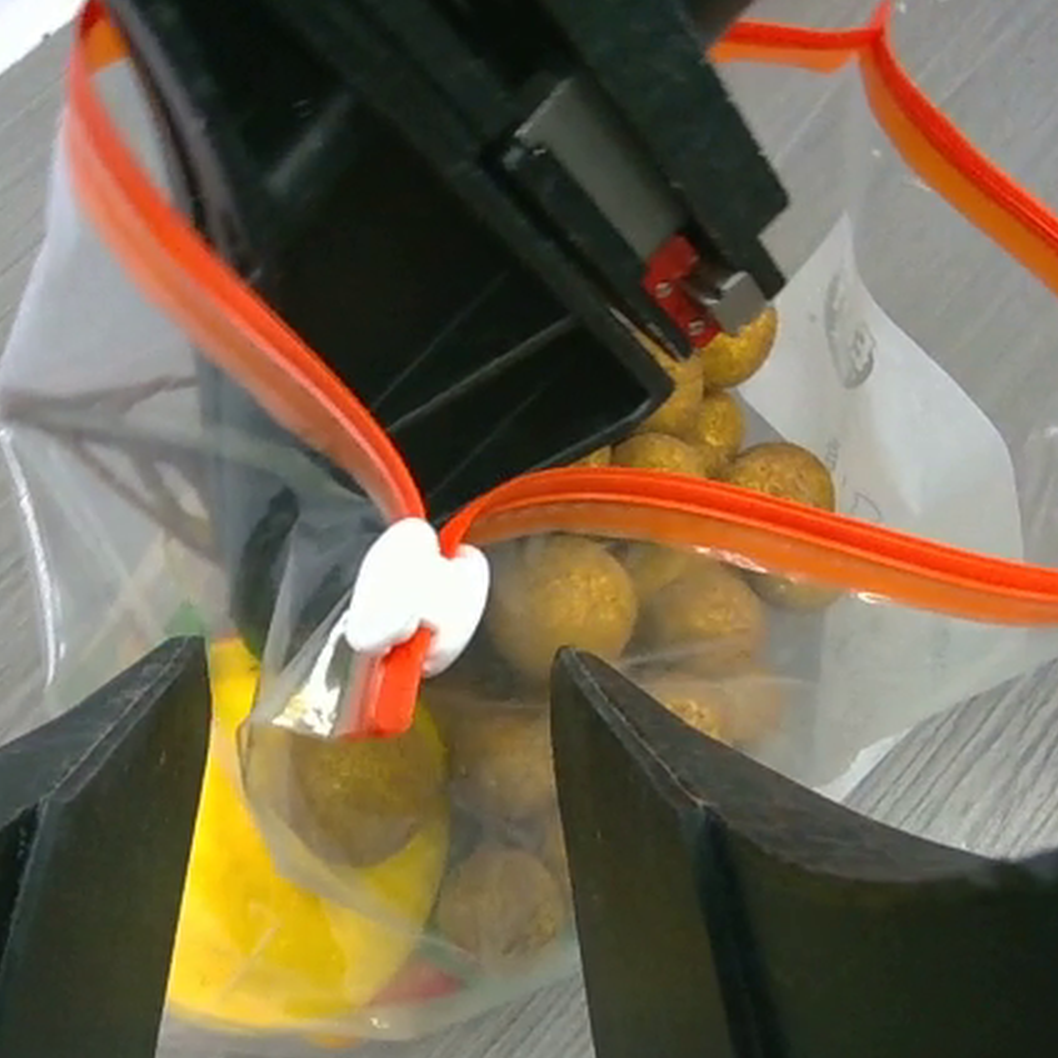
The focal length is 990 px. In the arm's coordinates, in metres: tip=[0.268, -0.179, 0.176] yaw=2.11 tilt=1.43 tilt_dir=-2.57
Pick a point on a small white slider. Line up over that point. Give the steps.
Small white slider: at (408, 586)
Where the gripper would land: (506, 889)
Offset right in the picture ≈ 0.013 m, ignoring height (the point only appears left of the landing spot because of the viewpoint)
Offset up in the picture ≈ -0.006 m, ignoring height (the point only appears above the landing spot because of the viewpoint)
Picture right, in the arm's axes = (cos(yaw), sin(yaw)) = (cos(2.11), sin(2.11)) = (-0.513, 0.858)
Picture up, in the arm's axes = (-sin(yaw), cos(yaw)) = (-0.858, -0.513)
Move = offset right * picture right + offset up * picture up = 0.013 * (-0.513, 0.858) + (-0.006) * (-0.858, -0.513) = (-0.002, 0.014) m
Target = tip + move = (0.268, -0.179) + (-0.002, 0.014) = (0.266, -0.165) m
Distance to move = sqrt((-0.002)^2 + 0.014^2) = 0.014 m
Lined up before moving (within 0.02 m)? 0.014 < 0.02, so yes
